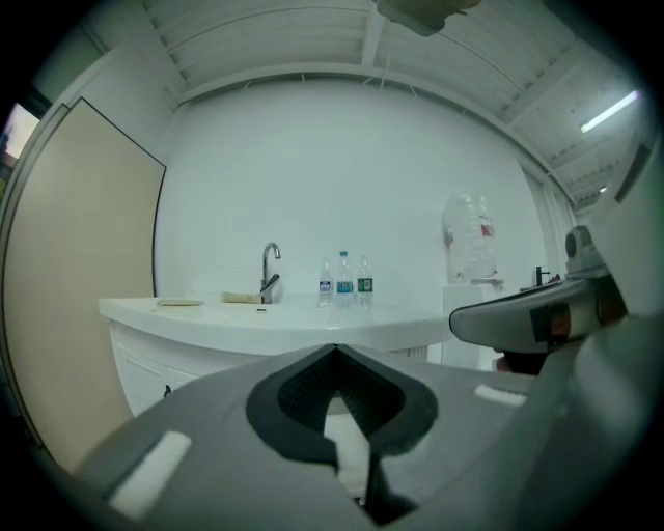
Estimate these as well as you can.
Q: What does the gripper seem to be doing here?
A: It seems to be facing the counter, perhaps about to pick something up, but the exact task isn't clear.
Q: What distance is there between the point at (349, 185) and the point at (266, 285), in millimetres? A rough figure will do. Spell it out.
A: Six hundred seventy millimetres
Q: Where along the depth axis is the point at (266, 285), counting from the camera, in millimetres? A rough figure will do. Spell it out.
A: Six hundred thirty-two millimetres
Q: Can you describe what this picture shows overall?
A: A wide fisheye view shows a white-walled room with a white counter and cabinet. A curved tap, a few plastic bottles and some smaller items sit on the counter, and a beige panel stands on the left. Grey and black gripper parts fill the foreground.
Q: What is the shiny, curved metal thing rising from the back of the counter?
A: A tap
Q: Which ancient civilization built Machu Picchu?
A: The Inca
